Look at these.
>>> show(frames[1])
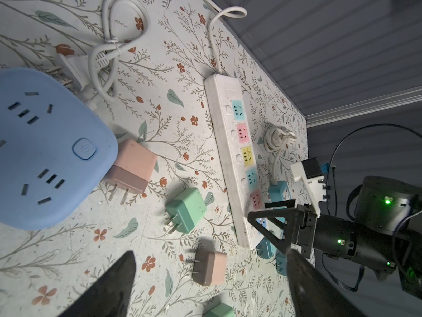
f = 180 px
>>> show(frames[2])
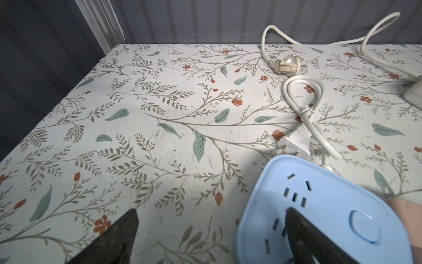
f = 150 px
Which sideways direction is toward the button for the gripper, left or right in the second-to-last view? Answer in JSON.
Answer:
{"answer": "left"}
